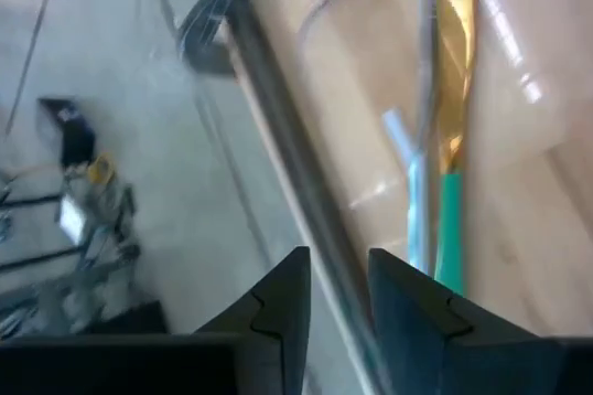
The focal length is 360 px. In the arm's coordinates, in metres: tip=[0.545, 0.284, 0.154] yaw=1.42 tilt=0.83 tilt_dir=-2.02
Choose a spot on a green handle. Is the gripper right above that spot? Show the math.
Green handle: at (450, 246)
Going straight down, the gripper lands at: (484, 215)
Offset right in the picture ≈ -0.015 m
Offset up in the picture ≈ -0.019 m
Picture right, in the arm's axes = (cos(yaw), sin(yaw)) = (cos(1.42), sin(1.42)) = (0.150, 0.989)
Picture up, in the arm's axes = (-sin(yaw), cos(yaw)) = (-0.989, 0.150)
Move = offset right · picture right + offset up · picture up = -0.015 · (0.150, 0.989) + (-0.019) · (-0.989, 0.150) = (0.017, -0.018) m
Goal = tip + move = (0.545, 0.284) + (0.017, -0.018) = (0.562, 0.266) m
Distance to move = √(0.017² + (-0.018)²) = 0.025 m
Lined up (within 0.02 m)? 0.025 ≥ 0.02, so no
